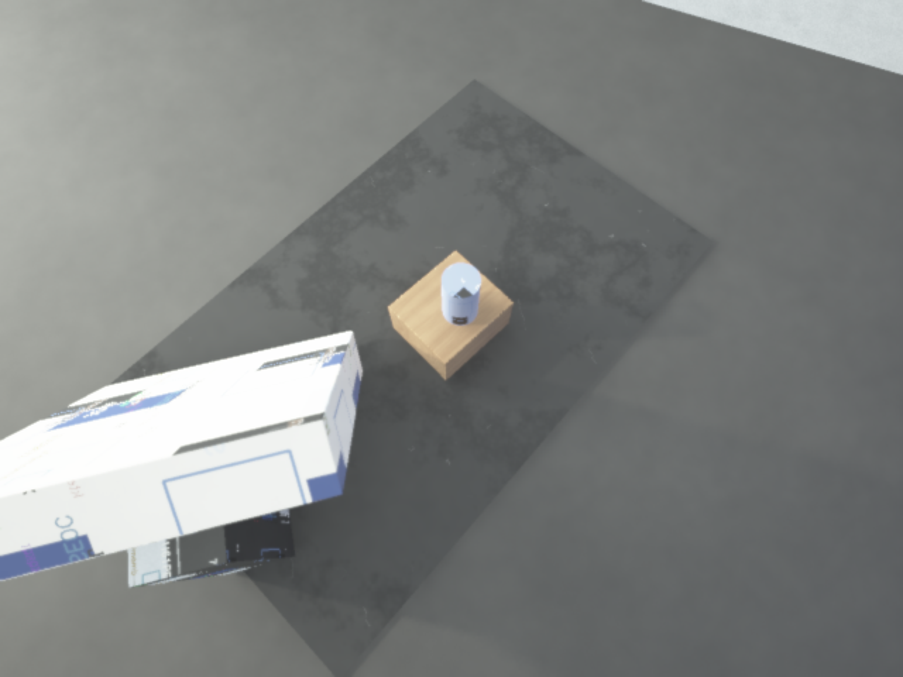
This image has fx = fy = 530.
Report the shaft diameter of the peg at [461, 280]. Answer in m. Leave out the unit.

0.024

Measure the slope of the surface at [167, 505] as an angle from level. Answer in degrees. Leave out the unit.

32

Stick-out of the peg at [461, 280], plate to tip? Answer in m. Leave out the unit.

0.042

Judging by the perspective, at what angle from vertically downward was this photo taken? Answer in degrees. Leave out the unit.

21

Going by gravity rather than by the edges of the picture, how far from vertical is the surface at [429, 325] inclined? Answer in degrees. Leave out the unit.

90

